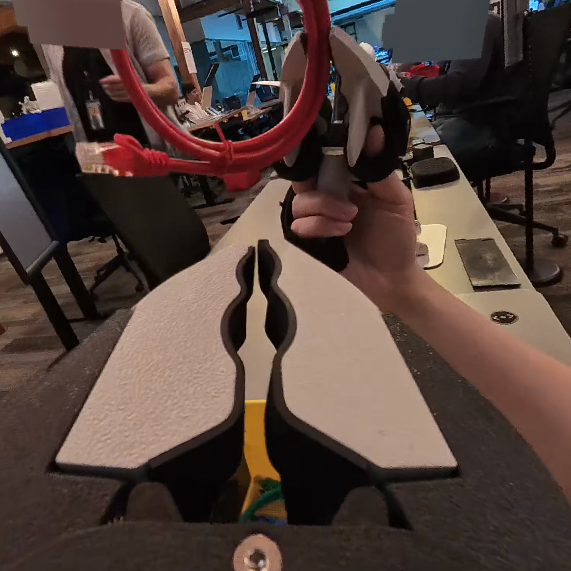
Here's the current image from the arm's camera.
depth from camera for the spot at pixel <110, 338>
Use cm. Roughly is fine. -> 9 cm
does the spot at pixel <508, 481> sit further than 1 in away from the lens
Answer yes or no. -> Yes
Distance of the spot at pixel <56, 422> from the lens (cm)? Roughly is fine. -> 7 cm
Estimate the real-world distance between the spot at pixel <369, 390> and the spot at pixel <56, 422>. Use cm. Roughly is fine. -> 5 cm
